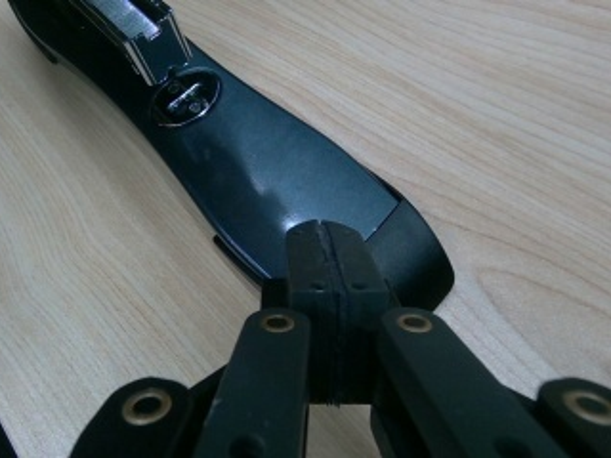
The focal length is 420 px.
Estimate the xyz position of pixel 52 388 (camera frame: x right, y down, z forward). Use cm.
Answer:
(-7.8, 4.9, 12.4)

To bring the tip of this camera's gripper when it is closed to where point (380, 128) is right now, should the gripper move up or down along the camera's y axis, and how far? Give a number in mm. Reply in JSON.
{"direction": "up", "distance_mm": 43}

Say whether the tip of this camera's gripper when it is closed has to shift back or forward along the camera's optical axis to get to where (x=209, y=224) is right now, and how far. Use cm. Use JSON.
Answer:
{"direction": "forward", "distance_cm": 3.0}

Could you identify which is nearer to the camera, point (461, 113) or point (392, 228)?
point (392, 228)

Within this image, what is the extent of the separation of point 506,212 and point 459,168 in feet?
0.068

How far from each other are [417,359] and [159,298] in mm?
103

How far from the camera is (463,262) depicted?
5.02 inches

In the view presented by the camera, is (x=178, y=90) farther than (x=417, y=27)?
No

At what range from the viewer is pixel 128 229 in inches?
5.73

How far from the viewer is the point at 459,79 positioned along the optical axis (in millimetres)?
157

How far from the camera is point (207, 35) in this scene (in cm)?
18.5

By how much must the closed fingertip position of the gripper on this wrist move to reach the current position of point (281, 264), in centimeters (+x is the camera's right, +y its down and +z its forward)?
(-1.0, 0.4, 0.5)

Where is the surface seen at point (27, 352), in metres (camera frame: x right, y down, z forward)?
(-0.090, 0.040, 0.130)

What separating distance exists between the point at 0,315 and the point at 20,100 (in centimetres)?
10.3

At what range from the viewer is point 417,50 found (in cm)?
16.6

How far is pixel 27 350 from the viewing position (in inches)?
5.11

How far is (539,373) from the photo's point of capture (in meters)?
0.113

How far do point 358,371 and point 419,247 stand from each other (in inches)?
2.35

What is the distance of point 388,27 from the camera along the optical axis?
0.568 feet

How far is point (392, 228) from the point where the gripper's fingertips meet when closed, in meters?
0.024

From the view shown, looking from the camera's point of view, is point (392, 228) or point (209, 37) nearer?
point (392, 228)

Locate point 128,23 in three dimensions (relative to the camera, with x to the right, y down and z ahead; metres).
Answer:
(-0.055, -0.064, 0.125)

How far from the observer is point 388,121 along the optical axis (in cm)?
15.3

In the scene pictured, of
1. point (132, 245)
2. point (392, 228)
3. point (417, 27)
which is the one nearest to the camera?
point (392, 228)

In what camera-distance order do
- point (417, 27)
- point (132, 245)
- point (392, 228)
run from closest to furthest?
1. point (392, 228)
2. point (132, 245)
3. point (417, 27)

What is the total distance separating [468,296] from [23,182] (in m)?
0.170

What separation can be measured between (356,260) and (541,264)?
7.7 centimetres
